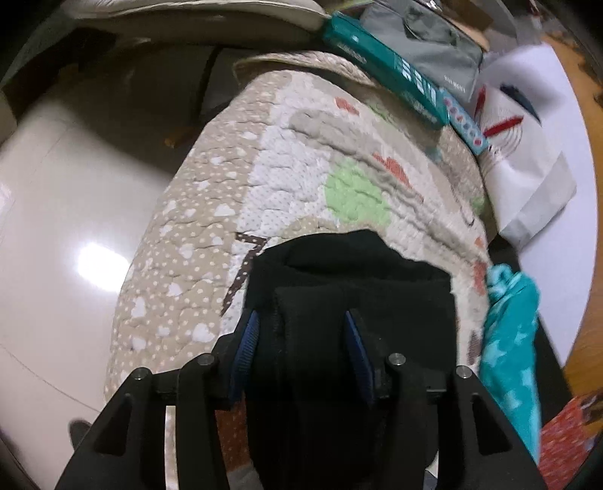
Q1. the surface at x=178, y=262 vs the surface at x=184, y=92, which is further away
(A) the surface at x=184, y=92
(B) the surface at x=178, y=262
A1. (A)

Q2. In terms of depth, which comes first from the camera: the surface at x=384, y=230 or the surface at x=156, y=228?
(A) the surface at x=156, y=228
(B) the surface at x=384, y=230
A2. (A)

Q3. Distance of the surface at x=178, y=262 relative to the surface at x=156, y=228?
(A) 18.2 centimetres
(B) 11.7 centimetres
(C) 4.8 centimetres
(D) 7.5 centimetres
A3. (C)

Q4. I'm trying to figure out if the surface at x=274, y=376 or the surface at x=297, y=163 is closer to the camera. Which?
(A) the surface at x=274, y=376
(B) the surface at x=297, y=163
A4. (A)

Q5. Kindly provide the distance between the surface at x=357, y=235 and the surface at x=184, y=92.
(A) 73.4 centimetres
(B) 129.0 centimetres
A5. (A)

